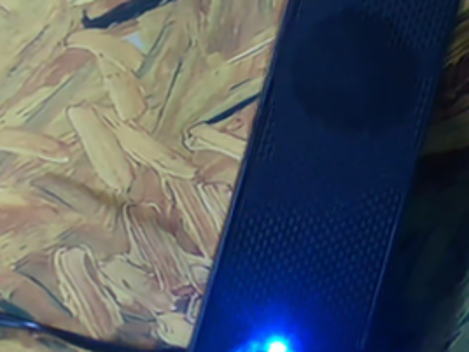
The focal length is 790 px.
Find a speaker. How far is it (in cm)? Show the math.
Position in the image: (370, 16)
Opposite edges: (247, 147), (406, 192)
Span in the image = √((406 - 247)² + (192 - 147)²) = 165 px
True span ≈ 5.5 cm
Distance = focal length × true span / span in the image = 790 × 5.5 / 165 = 26.3 cm
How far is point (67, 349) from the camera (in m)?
0.317
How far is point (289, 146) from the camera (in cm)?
26.6
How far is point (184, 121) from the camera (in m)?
0.322
